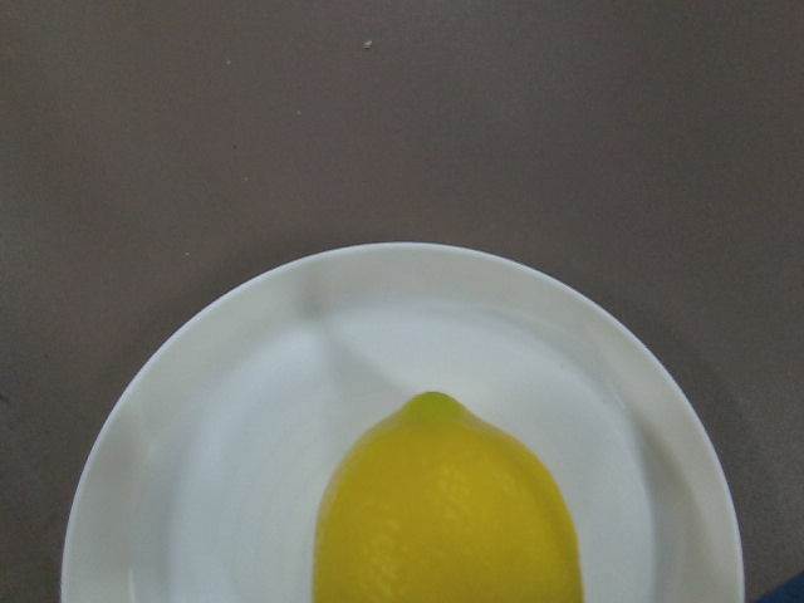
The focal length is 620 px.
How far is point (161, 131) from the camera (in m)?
0.200
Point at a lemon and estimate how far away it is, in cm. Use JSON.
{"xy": [446, 515], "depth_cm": 12.8}
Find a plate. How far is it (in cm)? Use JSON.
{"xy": [253, 378], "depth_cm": 17.6}
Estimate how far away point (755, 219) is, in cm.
19.2
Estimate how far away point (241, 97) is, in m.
0.201
